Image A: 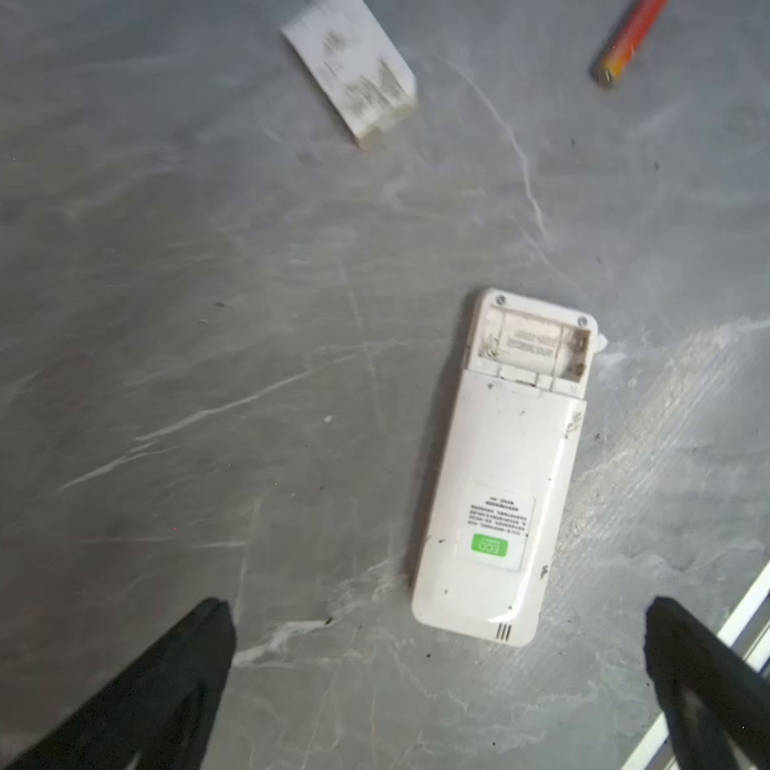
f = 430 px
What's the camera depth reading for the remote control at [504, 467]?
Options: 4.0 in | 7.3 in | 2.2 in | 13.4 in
7.3 in

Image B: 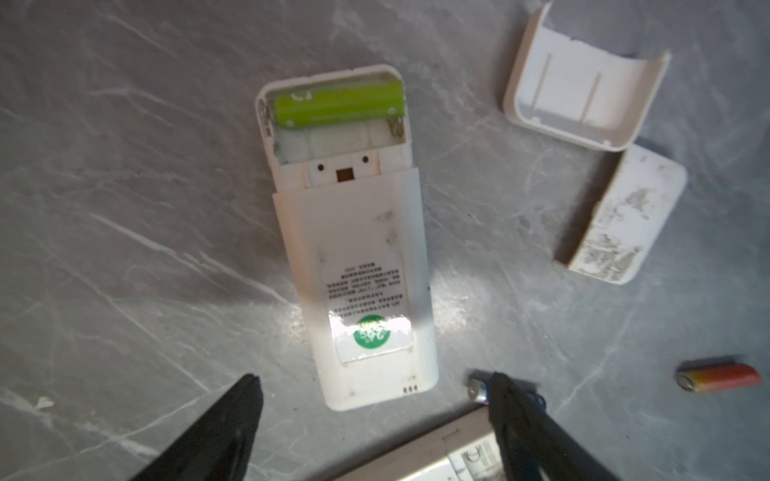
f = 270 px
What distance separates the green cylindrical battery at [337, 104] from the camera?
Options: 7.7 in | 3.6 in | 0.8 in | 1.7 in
3.6 in

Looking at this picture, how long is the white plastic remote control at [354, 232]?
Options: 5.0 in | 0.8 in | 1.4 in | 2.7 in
5.0 in

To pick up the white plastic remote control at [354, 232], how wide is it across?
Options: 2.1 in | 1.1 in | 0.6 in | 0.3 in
2.1 in

